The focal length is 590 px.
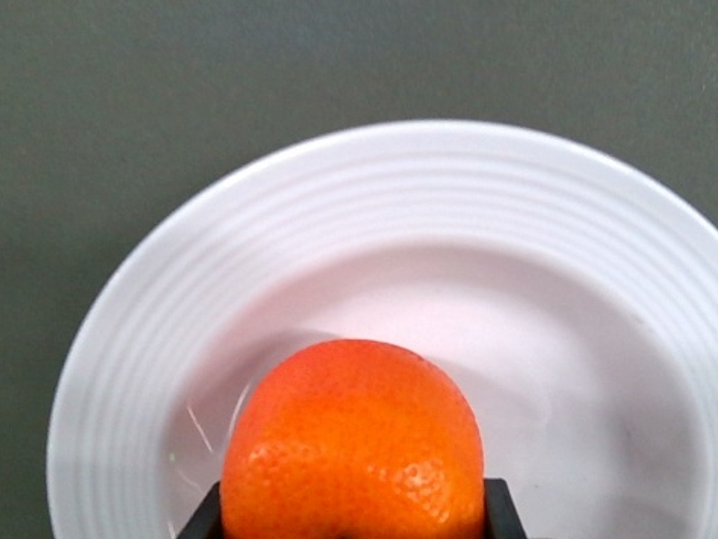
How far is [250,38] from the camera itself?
0.578ft

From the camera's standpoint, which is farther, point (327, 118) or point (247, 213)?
point (327, 118)

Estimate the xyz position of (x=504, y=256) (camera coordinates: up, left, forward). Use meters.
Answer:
(0.003, -0.040, 0.161)

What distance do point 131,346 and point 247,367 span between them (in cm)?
3.3

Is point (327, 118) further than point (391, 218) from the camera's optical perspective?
Yes

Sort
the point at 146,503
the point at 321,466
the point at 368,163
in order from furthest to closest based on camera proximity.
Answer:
the point at 146,503 → the point at 368,163 → the point at 321,466

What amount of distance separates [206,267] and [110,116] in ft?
0.203

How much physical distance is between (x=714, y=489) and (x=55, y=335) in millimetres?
212

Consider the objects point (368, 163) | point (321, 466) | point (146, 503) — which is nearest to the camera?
point (321, 466)

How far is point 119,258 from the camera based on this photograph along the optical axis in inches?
7.48

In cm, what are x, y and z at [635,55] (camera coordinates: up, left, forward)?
(6.2, -8.1, 17.1)

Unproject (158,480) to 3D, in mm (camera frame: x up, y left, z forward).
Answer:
(-62, 58, 172)

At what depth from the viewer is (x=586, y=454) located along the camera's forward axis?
0.183 m

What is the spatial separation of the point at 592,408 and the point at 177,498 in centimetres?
13.1

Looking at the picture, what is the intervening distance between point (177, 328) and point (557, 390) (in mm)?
115

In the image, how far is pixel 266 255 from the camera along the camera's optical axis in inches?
6.17

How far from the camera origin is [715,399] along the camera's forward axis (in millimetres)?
160

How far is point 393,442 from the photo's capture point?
0.402 feet

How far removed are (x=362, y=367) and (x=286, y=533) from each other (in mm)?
40

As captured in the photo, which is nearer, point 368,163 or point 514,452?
point 368,163

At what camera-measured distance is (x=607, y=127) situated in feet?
0.574

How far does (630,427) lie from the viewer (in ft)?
0.576

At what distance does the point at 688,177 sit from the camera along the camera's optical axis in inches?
6.93
